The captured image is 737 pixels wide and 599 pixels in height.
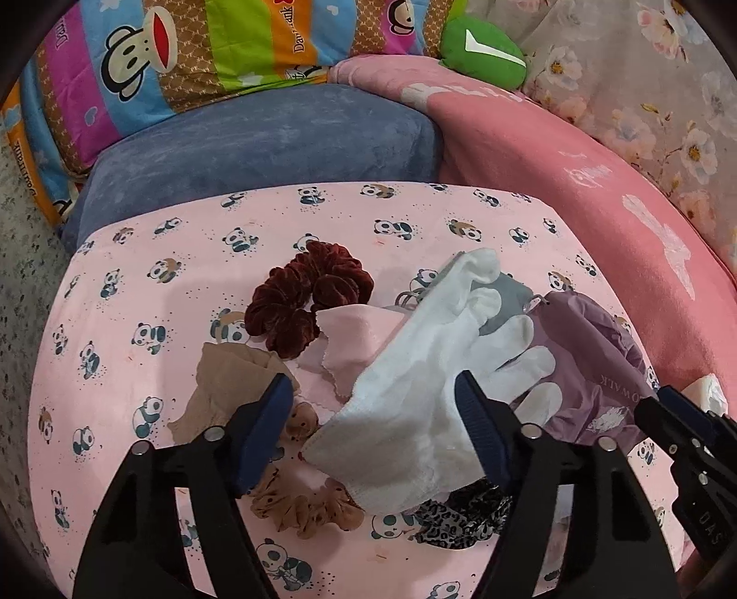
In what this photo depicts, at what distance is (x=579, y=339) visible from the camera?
150 mm

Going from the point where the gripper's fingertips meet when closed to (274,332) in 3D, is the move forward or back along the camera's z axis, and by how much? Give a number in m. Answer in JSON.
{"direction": "forward", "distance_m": 0.033}

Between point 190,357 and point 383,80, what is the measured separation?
0.710 metres

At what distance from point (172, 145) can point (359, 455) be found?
527mm

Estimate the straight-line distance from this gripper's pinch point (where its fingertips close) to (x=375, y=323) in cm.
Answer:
2.6

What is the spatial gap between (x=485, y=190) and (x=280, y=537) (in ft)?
1.315

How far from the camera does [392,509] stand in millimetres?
111

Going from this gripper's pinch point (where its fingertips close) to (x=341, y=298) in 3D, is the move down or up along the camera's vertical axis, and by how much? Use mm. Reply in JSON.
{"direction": "up", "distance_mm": 37}

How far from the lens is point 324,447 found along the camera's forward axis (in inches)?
4.85

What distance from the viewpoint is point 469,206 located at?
11.65 inches

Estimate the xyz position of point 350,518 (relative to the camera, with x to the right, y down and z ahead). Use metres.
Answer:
(-0.012, 0.110, 0.113)

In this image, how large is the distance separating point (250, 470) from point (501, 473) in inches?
2.83

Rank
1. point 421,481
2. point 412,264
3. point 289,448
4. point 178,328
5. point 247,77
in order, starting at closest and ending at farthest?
1. point 421,481
2. point 289,448
3. point 178,328
4. point 412,264
5. point 247,77

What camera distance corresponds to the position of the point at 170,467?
0.185 ft

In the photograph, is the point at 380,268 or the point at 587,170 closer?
the point at 380,268

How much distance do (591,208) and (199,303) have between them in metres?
0.500

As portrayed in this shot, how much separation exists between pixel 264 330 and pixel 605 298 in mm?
343

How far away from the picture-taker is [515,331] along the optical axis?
0.175m

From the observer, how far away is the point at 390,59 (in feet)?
2.026

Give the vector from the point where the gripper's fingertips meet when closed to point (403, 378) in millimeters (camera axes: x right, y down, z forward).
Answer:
(14, 2, 4)

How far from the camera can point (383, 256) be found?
0.746ft

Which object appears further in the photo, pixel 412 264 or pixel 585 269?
pixel 585 269

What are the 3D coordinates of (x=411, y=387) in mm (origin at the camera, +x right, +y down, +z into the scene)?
(18, 41, 132)

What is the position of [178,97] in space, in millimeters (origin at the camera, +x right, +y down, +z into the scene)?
(-448, -466, 399)

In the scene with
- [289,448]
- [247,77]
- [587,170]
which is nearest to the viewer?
[289,448]

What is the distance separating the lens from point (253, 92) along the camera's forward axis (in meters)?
0.535

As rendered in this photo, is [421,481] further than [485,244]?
No
